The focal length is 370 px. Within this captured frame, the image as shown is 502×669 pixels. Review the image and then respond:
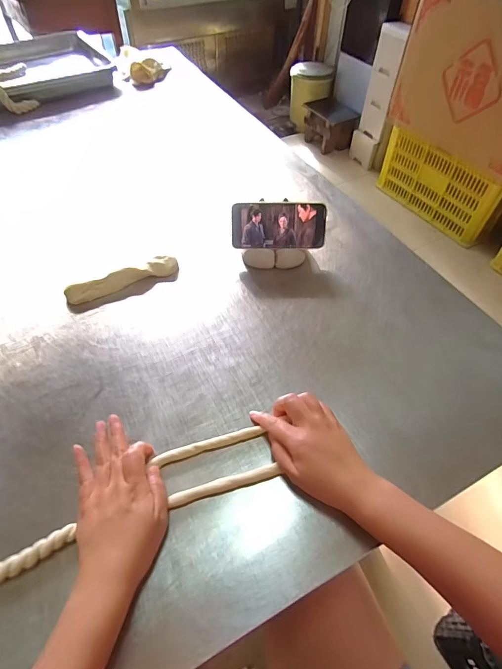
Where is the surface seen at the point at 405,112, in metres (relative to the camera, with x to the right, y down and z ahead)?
(0.683, -0.977, 1.642)

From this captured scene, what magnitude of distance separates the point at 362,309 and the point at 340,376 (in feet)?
0.43

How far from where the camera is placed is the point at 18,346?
51.0 cm

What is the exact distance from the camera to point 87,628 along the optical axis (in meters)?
0.28

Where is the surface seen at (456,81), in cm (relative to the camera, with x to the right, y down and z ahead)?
(78.2, -96.5, 142.0)

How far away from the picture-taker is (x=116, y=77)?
1.11 meters

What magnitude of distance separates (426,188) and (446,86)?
405 mm

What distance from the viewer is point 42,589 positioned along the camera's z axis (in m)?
0.35

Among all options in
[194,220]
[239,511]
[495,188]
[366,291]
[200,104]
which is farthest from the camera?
[495,188]

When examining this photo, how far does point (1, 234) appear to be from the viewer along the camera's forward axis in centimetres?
68.1

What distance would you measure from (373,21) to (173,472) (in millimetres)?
2522

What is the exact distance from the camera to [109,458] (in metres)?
0.40

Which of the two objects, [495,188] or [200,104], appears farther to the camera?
[495,188]

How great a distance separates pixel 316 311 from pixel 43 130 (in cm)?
85.1

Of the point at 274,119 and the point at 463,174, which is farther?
the point at 274,119

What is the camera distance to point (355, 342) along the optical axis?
52.8 cm

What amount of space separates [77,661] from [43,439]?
0.23 meters

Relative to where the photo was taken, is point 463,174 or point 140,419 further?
point 463,174

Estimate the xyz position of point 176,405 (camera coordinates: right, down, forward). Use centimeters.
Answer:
(-9.4, 9.0, 46.8)

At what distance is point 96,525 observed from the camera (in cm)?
34.9

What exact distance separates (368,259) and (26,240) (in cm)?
61.2

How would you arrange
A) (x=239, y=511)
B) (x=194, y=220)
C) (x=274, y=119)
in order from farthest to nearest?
(x=274, y=119), (x=194, y=220), (x=239, y=511)

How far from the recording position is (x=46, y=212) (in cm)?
74.5
